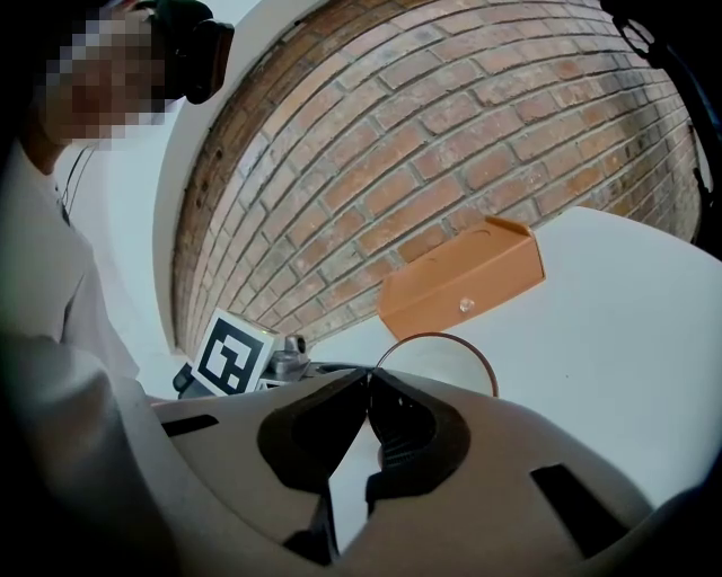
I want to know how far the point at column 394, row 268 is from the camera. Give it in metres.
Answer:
About 0.369 m.
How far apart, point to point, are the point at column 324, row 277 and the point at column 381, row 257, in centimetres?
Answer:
My estimate is 15.5 cm.
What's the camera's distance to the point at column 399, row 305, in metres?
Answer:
0.247 m or so.
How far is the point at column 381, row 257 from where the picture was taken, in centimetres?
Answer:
That's 36.3 cm.
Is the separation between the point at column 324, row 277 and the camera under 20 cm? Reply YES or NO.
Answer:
NO.
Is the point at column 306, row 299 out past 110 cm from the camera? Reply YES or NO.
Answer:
NO.
